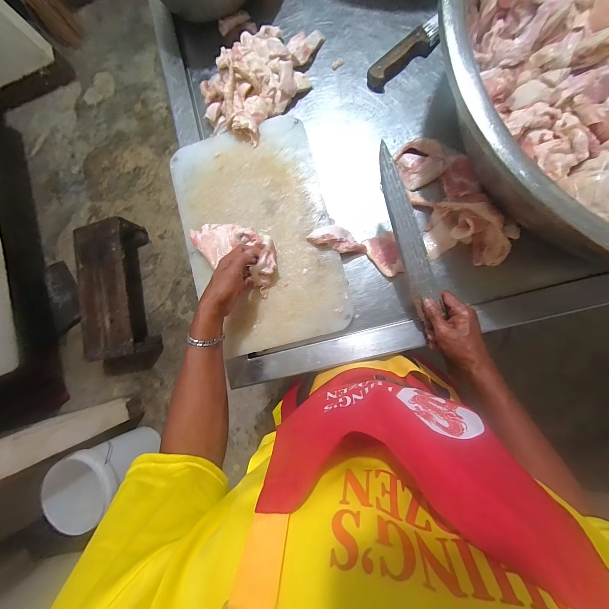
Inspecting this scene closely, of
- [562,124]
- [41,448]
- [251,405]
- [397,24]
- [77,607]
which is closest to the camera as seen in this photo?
[77,607]

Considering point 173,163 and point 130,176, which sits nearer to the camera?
point 173,163

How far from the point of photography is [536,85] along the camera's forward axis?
1.352 ft

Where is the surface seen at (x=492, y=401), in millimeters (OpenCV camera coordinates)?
(268, 138, 366)

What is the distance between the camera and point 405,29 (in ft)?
1.703

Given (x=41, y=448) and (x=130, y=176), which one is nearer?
(x=41, y=448)

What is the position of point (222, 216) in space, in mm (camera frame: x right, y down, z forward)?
(-170, -183, 532)

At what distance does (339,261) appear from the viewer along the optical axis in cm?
50.2

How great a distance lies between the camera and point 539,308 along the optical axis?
48.1cm

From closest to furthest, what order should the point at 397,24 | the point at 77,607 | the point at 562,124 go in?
the point at 77,607 < the point at 562,124 < the point at 397,24

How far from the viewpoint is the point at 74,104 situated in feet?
5.225

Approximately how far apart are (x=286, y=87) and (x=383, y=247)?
382 mm

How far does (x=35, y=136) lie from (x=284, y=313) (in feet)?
7.435

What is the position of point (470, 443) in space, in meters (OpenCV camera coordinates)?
(0.152, 0.128, 0.236)

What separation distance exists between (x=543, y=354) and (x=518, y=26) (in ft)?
4.088

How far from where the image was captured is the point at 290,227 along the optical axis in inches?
20.38

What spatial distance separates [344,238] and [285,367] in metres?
0.277

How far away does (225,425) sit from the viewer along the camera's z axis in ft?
1.248

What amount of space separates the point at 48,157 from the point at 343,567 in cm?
238.1

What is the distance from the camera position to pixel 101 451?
1114 millimetres

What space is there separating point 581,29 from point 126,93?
2200mm

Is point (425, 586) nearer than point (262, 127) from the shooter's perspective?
Yes

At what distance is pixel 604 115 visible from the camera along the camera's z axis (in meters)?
0.395
